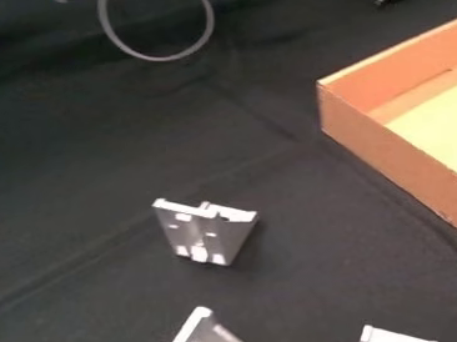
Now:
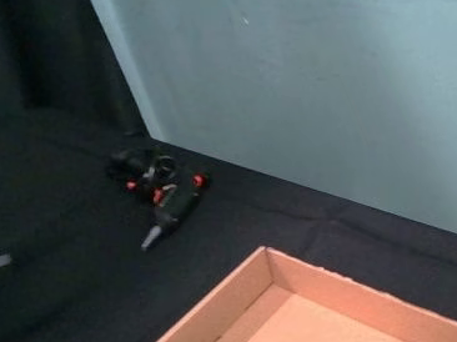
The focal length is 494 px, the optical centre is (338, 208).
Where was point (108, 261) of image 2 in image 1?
[342, 10]
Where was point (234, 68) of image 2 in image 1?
out of view
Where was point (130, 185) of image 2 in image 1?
out of view
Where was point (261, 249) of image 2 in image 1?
out of view
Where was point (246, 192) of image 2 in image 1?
out of view
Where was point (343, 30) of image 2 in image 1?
out of view
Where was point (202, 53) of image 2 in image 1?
out of view
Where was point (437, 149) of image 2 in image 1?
out of view
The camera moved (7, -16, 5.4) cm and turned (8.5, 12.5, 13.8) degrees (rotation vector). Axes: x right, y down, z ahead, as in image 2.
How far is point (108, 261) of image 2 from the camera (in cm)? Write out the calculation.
Same point in image 1: (342, 10)
Lens distortion: small
Corrected for the turn = (342, 10) rotated by (-8.5, -12.5, -13.8) degrees = (197, 103)
Parallax in y = 103 - 261 = -158 px
Pixels from centre = 103 - 208 = -105 px
Depth = (focal length * move down - pixels from centre * move ahead) / parallax = (494 * (-16) - (-105) * 5.4) / (-158) = (-7904 - (-567)) / (-158) = -7337 / (-158) = 46.4 cm
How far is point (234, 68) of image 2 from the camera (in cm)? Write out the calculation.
Same point in image 1: out of view, so can't triangulate
Estimated depth ~ 88.7 cm
